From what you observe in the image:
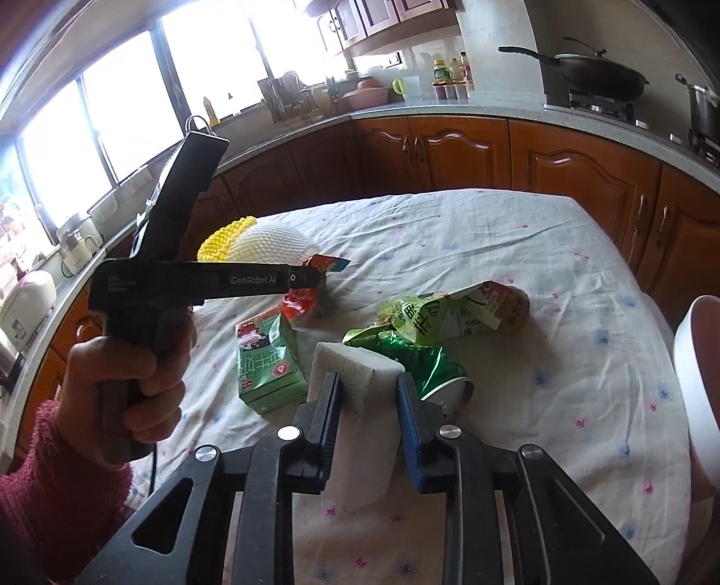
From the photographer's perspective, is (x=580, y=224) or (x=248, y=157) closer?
(x=580, y=224)

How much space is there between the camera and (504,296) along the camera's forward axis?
0.17 metres

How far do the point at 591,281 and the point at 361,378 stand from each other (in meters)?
0.24

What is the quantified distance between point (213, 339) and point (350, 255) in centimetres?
18.8

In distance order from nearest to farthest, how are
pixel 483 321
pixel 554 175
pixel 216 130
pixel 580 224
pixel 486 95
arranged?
pixel 483 321 → pixel 580 224 → pixel 554 175 → pixel 486 95 → pixel 216 130

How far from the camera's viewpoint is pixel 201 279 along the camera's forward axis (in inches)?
4.81

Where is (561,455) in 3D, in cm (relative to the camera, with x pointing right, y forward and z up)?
(11.7, 11.7, -8.7)

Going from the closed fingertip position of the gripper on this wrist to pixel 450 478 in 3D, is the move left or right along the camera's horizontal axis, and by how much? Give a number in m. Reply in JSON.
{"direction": "right", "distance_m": 0.023}

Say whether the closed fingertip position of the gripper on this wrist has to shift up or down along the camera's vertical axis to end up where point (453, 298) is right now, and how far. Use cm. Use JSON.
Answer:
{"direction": "up", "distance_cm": 4.3}

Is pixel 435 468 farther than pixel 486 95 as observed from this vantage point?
No

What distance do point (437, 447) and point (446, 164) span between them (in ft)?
3.37

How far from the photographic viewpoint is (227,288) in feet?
0.44

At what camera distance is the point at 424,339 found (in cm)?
17.5

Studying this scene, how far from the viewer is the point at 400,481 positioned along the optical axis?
139 mm

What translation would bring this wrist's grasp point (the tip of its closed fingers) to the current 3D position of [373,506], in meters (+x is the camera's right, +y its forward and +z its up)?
(0.003, 0.001, -0.077)

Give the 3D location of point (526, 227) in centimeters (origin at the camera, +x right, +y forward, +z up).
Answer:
(18.9, 27.7, 9.5)

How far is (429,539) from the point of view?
108 millimetres

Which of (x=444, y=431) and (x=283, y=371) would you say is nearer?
(x=444, y=431)

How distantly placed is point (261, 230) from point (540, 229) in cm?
34.0

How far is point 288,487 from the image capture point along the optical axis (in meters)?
0.06

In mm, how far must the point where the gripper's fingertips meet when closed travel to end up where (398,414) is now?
27

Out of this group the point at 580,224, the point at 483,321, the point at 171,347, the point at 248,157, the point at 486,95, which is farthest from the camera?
the point at 248,157

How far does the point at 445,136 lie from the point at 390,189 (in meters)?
0.49

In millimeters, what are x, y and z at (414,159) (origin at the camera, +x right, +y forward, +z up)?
(201, 1010, 611)

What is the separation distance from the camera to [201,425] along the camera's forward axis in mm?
197

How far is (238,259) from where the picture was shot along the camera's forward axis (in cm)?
31.0
